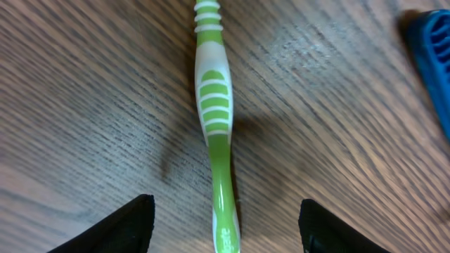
If the gripper's shell got scuffed by the blue comb, which side, right or left in the camera's view, would the scuff most likely be on? Right
If air were blown at the blue comb from the outside inward toward the photo's middle, which way would the blue comb be pushed, left or right? Left
